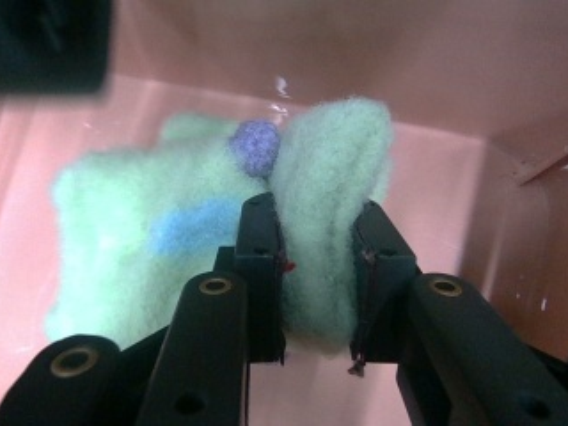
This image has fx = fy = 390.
What's the camera depth reading for the pink bin seen at column 428, row 54? That's 107 millimetres.
Tell me if point column 448, row 119 is farther away than point column 238, row 171. Yes
depth from camera for point column 291, row 272 Estimated at 87 millimetres.
For point column 258, row 393 and point column 267, row 187, which is farther from the camera? It would be point column 258, row 393.
What is the true 3D distance from the fuzzy pale green glove seen at column 135, row 240 to the pink bin seen at column 428, row 54? I'd say 93 millimetres.
